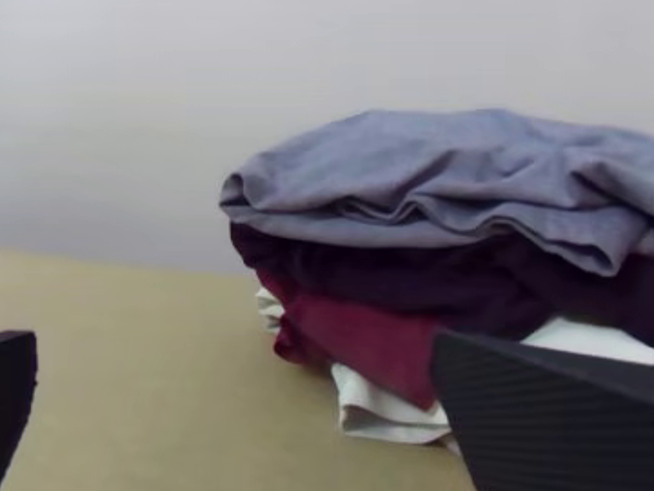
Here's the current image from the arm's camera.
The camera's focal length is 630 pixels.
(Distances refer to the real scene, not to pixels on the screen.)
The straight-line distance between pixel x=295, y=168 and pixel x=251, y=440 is 6 inches.
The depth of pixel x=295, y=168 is 14 inches.
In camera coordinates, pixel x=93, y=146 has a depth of 24 inches.
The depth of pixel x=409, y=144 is 13 inches.
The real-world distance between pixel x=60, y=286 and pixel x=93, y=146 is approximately 7 inches.
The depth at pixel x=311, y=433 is 14 inches.
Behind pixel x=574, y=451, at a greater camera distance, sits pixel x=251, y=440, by 10 inches.
